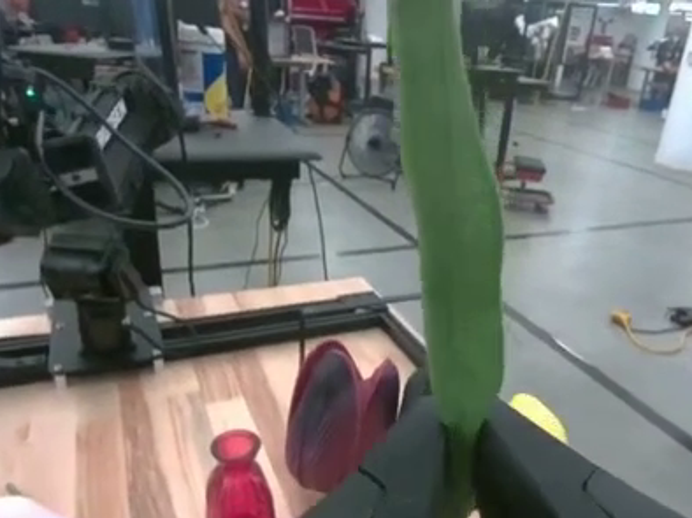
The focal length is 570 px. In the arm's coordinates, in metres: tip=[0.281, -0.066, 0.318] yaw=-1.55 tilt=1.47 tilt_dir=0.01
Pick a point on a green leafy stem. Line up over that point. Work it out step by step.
Green leafy stem: pixel (450, 408)
Spot straight below the gripper: (457, 416)
Error right in the image ~ -0.003 m
Error up in the image ~ -0.010 m
Image right, in the arm's axes = (cos(yaw), sin(yaw)) = (cos(-1.55), sin(-1.55)) = (0.021, -1.000)
Image up, in the arm's axes = (-sin(yaw), cos(yaw)) = (1.000, 0.021)
Move = error right * image right + error up * image up = -0.003 * (0.021, -1.000) + (-0.010) * (1.000, 0.021) = (-0.010, 0.003) m
New position = tip + move = (0.281, -0.066) + (-0.010, 0.003) = (0.271, -0.063) m
Distance to move = sqrt((-0.010)**2 + 0.003**2) = 0.010 m
Lined up already (within 0.02 m)? 0.010 < 0.02, so yes
